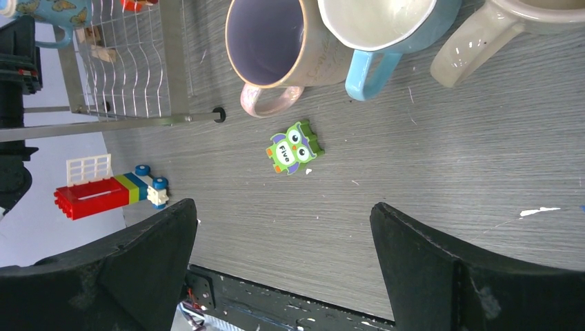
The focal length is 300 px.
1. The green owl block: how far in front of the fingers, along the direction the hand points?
Roughly 17.4 centimeters
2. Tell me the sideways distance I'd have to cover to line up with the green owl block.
0.9 centimeters right
